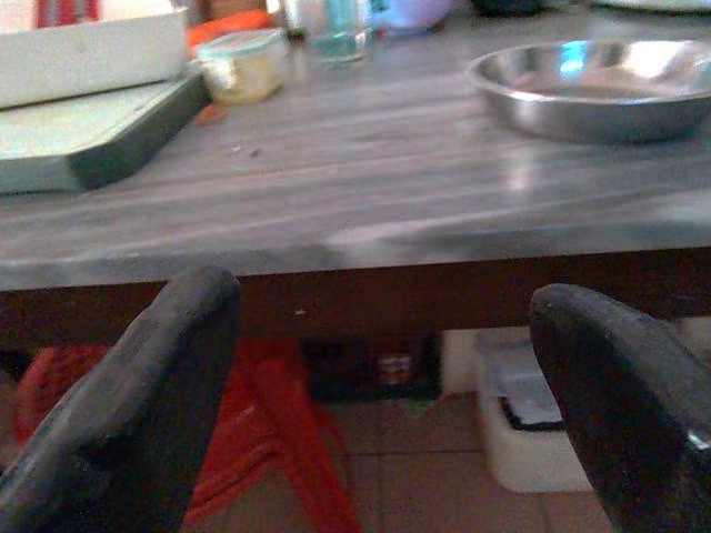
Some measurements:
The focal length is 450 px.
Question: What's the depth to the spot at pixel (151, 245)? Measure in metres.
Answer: 0.222

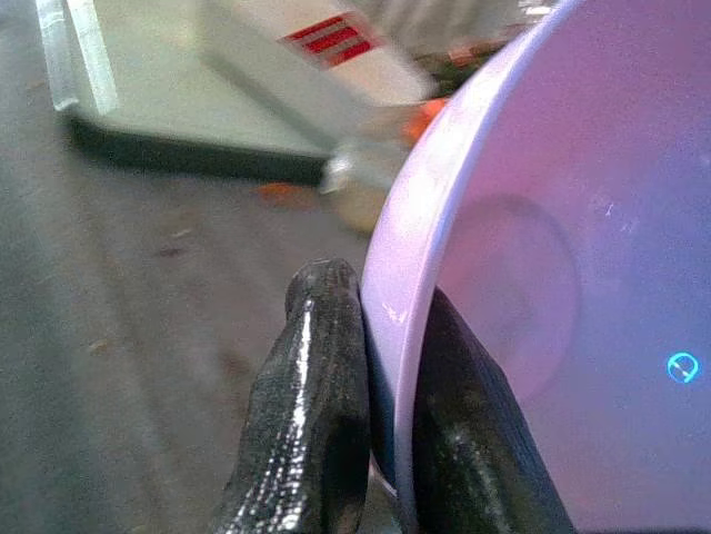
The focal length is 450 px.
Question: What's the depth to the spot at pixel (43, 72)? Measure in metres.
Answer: 0.313

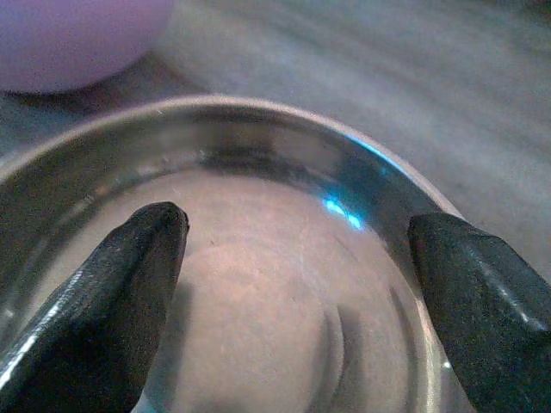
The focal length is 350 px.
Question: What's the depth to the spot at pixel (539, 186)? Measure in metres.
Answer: 0.179

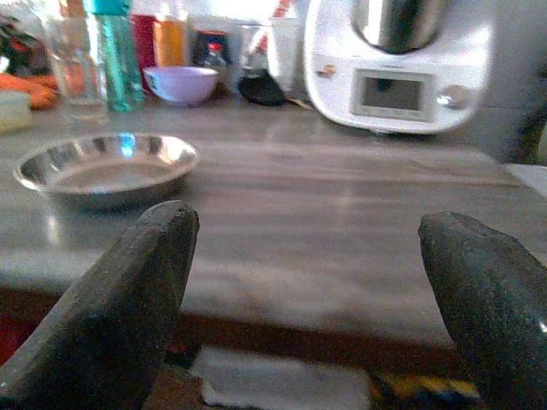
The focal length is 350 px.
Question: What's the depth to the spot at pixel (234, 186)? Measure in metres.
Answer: 0.352

